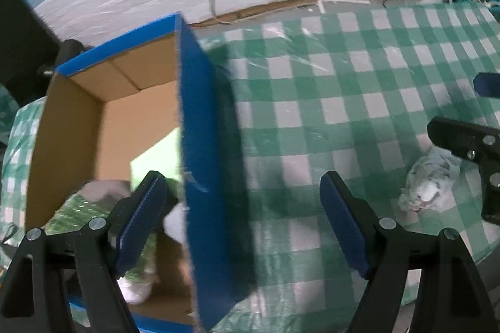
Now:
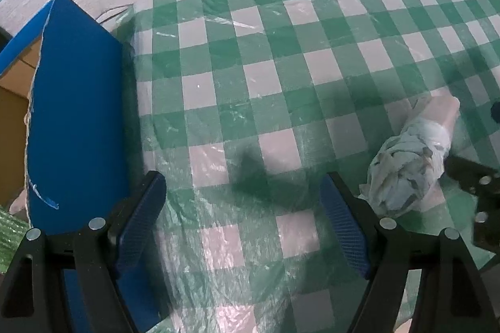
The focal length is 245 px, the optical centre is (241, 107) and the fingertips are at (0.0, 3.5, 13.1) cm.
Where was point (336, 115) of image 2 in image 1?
[384, 141]
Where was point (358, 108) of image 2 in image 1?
[399, 137]
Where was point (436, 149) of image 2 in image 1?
[452, 164]
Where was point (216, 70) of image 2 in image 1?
[301, 100]
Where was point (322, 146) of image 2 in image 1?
[374, 162]
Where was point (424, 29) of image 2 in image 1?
[447, 80]
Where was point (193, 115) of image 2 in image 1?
[284, 132]
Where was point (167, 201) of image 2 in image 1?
[263, 197]
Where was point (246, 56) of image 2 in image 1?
[322, 92]
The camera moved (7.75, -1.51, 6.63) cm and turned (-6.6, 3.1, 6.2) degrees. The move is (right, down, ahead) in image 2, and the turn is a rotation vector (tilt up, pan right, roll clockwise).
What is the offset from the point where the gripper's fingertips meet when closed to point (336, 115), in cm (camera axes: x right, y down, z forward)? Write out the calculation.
In image 1: (384, 141)
Lens distortion: too large to triangulate
Estimated depth ≈ 20.0 cm
Right of the camera ≈ 8.1 cm
Down from the camera ≈ 0.7 cm
Offset = (right, down, depth) - fingertips = (8.1, 0.7, 20.0) - (0.0, 3.5, 13.1) = (8.1, -2.8, 6.9) cm
Would the fingertips close on that exact spot? no
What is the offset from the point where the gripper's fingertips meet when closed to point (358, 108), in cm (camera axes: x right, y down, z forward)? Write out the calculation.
In image 1: (399, 137)
Lens distortion: too large to triangulate
Estimated depth ≈ 19.9 cm
Right of the camera ≈ 10.4 cm
Down from the camera ≈ 0.1 cm
Offset = (right, down, depth) - fingertips = (10.4, 0.1, 19.9) - (0.0, 3.5, 13.1) = (10.4, -3.4, 6.8) cm
Would the fingertips close on that exact spot? no
